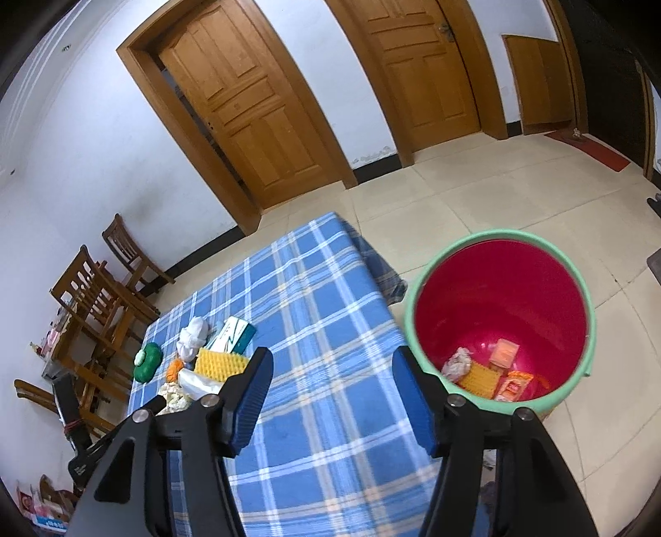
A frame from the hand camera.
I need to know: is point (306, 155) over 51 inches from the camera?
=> Yes
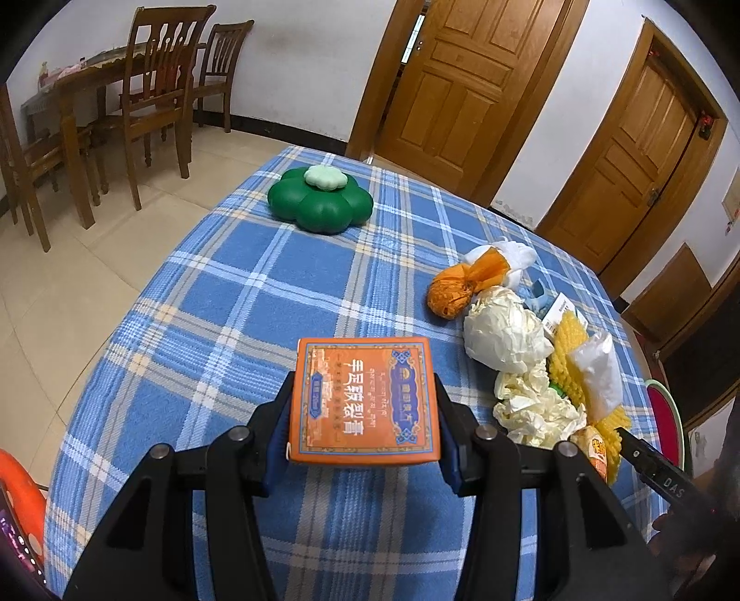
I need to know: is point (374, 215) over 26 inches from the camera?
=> No
